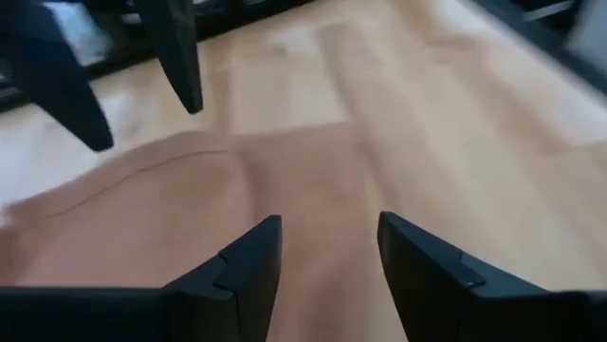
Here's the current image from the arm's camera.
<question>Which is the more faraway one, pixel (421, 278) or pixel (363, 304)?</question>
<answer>pixel (363, 304)</answer>
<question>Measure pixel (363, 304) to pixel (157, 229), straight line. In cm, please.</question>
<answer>14.3cm</answer>
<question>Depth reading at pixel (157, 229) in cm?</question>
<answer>20.6cm</answer>
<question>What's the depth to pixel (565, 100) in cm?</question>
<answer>18.3cm</answer>
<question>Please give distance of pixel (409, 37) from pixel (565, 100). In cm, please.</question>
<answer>13.3cm</answer>
